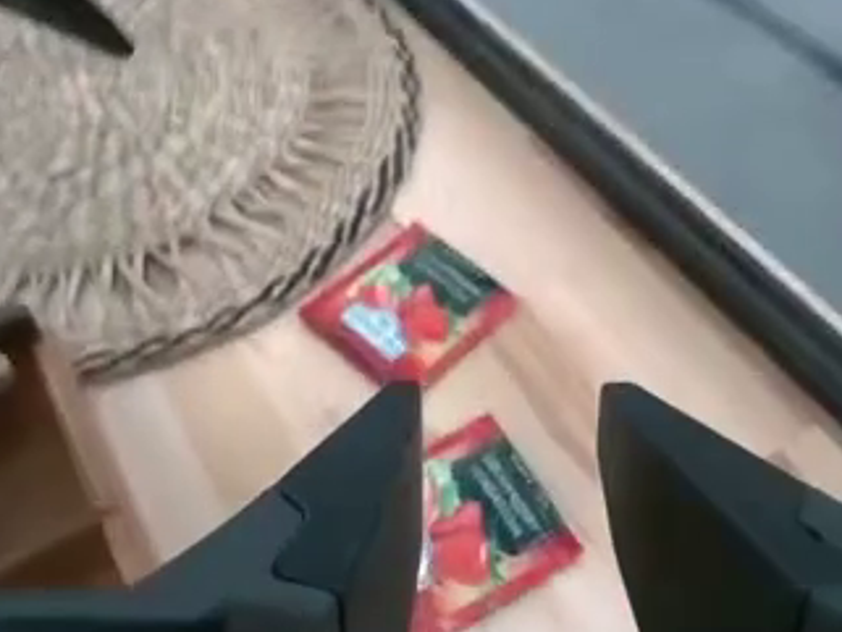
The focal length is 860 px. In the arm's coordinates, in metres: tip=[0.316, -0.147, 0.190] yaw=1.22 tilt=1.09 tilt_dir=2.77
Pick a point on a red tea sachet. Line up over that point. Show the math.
Red tea sachet: at (499, 544)
Spot straight below the gripper: below the picture
Gap right in the picture ~ 0.024 m
Gap up in the picture ~ 0.072 m
Picture right, in the arm's axes = (cos(yaw), sin(yaw)) = (cos(1.22), sin(1.22)) = (0.344, 0.939)
Picture up, in the arm's axes = (-sin(yaw), cos(yaw)) = (-0.939, 0.344)
Move = gap right * picture right + gap up * picture up = 0.024 * (0.344, 0.939) + 0.072 * (-0.939, 0.344) = (-0.059, 0.047) m
New position = tip + move = (0.316, -0.147) + (-0.059, 0.047) = (0.257, -0.100) m
Distance to move = sqrt((-0.059)**2 + 0.047**2) = 0.075 m
Lined up to begin with (within 0.02 m)? 0.075 >= 0.02, so no
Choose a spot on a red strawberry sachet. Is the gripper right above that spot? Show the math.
Red strawberry sachet: at (407, 313)
Spot straight below the gripper: below the picture
Gap right in the picture ~ -0.012 m
Gap up in the picture ~ 0.173 m
Picture right, in the arm's axes = (cos(yaw), sin(yaw)) = (cos(1.22), sin(1.22)) = (0.344, 0.939)
Picture up, in the arm's axes = (-sin(yaw), cos(yaw)) = (-0.939, 0.344)
Move = gap right * picture right + gap up * picture up = -0.012 * (0.344, 0.939) + 0.173 * (-0.939, 0.344) = (-0.167, 0.048) m
New position = tip + move = (0.316, -0.147) + (-0.167, 0.048) = (0.149, -0.099) m
Distance to move = sqrt((-0.167)**2 + 0.048**2) = 0.174 m
Lined up (within 0.02 m)? 0.174 >= 0.02, so no
